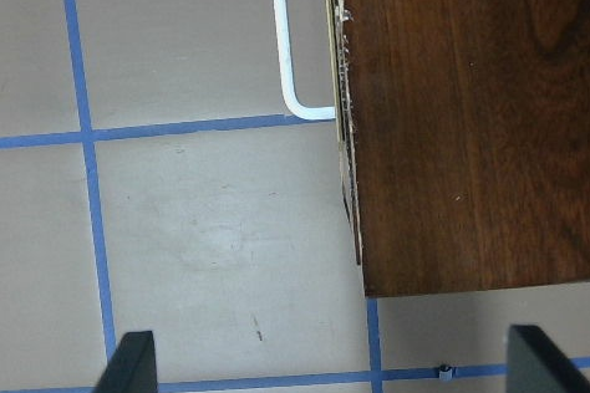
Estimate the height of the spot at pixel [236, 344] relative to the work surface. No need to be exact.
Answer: Its height is 0 cm.
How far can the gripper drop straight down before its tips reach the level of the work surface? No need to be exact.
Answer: The tips are 35 cm up.
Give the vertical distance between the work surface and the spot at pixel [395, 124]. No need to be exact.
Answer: Its height is 21 cm.
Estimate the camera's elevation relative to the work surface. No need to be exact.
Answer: The camera is at 51 cm.
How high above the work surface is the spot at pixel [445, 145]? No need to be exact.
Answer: Its height is 21 cm.
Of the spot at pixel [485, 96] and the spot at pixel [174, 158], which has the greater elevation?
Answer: The spot at pixel [485, 96] is higher.
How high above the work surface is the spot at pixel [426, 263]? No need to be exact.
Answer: Its height is 21 cm.
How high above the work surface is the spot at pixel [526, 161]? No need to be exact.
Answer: It's 21 cm up.
